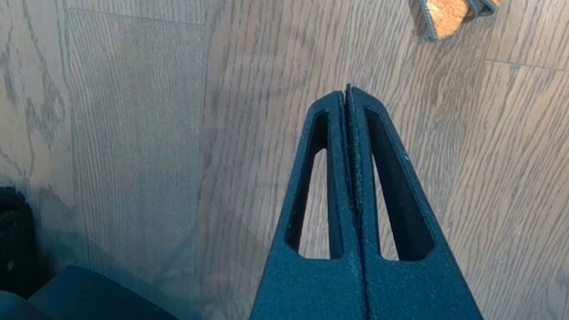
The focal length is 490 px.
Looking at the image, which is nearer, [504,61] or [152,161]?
[504,61]

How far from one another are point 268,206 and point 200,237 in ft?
0.271

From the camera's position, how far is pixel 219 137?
18.45 inches

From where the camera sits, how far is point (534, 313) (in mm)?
532

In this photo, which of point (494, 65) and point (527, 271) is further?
point (527, 271)

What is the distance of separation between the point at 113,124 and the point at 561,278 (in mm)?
488

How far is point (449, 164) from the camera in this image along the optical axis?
46.1 centimetres

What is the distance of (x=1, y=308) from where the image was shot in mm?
344

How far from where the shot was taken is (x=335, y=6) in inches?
15.99

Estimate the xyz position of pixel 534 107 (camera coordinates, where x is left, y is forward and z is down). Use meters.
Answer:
(-0.229, 0.431, -0.049)

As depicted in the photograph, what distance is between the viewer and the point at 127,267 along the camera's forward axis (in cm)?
54.6

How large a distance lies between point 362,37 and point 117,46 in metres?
0.221

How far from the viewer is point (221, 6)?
1.363 ft

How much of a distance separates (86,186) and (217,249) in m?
0.149

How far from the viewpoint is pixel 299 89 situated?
0.441m

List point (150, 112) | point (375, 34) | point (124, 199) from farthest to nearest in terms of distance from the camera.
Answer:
point (124, 199)
point (150, 112)
point (375, 34)

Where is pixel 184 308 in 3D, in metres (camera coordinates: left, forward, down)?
(0.112, 0.562, 0.165)

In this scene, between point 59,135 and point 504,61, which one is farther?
point 59,135

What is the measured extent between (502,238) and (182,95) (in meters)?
0.351

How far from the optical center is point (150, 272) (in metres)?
0.546

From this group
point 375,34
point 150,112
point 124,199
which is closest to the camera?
point 375,34

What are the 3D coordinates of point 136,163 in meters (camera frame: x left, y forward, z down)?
(0.147, 0.489, 0.002)

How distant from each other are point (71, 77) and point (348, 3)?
265 millimetres
